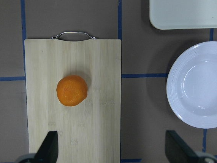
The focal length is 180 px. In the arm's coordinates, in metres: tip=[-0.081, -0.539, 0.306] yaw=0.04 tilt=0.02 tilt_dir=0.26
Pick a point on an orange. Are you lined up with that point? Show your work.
Orange: pixel (72, 90)
Where the gripper would land: (98, 82)
Offset right in the image: about -0.060 m
Offset up in the image: about -0.006 m
Image right, in the arm's axes = (cos(yaw), sin(yaw)) = (cos(0.04), sin(0.04)) = (0.999, 0.040)
Image up, in the arm's axes = (-sin(yaw), cos(yaw)) = (-0.040, 0.999)
Move = offset right * image right + offset up * image up = -0.060 * (0.999, 0.040) + (-0.006) * (-0.040, 0.999) = (-0.060, -0.008) m
New position = tip + move = (-0.081, -0.539) + (-0.060, -0.008) = (-0.141, -0.547) m
Length of the move = sqrt((-0.060)^2 + (-0.008)^2) = 0.061 m
Lined up (within 0.02 m)? 0.061 >= 0.02, so no
